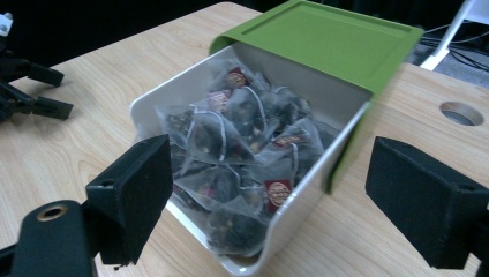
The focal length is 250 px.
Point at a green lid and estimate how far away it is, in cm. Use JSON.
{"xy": [351, 44], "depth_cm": 21.5}
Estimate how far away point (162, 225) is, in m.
0.237
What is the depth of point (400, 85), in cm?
37.8
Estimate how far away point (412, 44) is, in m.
0.204
